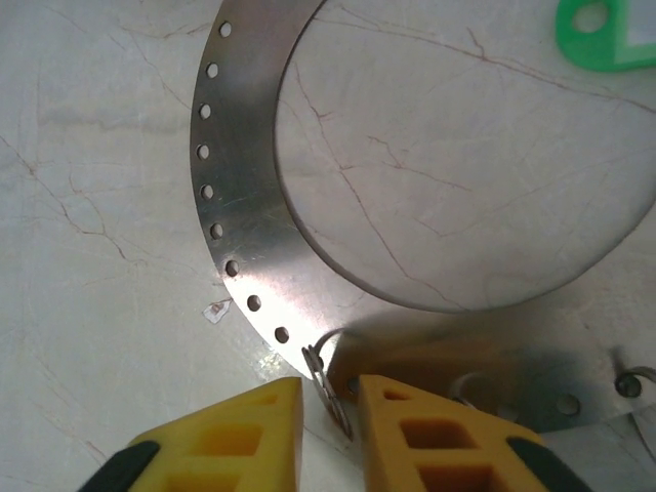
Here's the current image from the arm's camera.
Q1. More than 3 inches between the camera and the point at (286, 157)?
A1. Yes

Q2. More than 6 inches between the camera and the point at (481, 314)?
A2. No

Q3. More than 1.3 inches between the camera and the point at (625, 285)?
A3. Yes

